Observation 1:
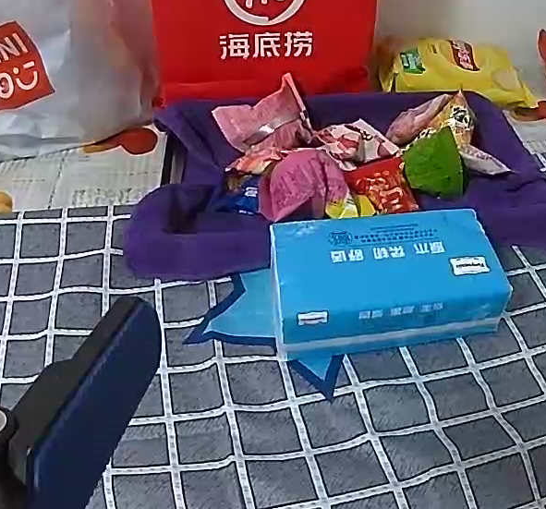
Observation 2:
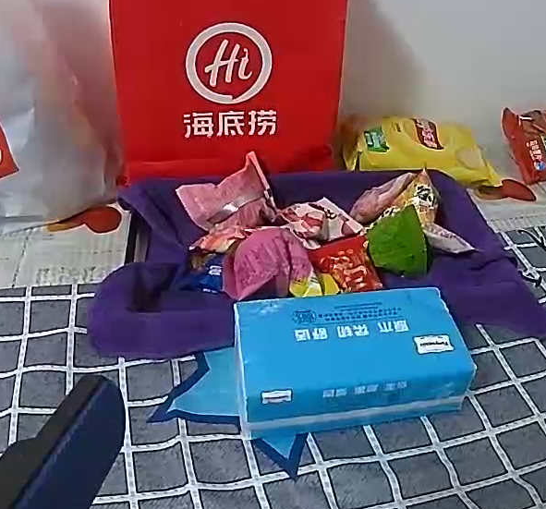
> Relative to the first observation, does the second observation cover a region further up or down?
up
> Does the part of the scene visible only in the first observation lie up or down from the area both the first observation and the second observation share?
down
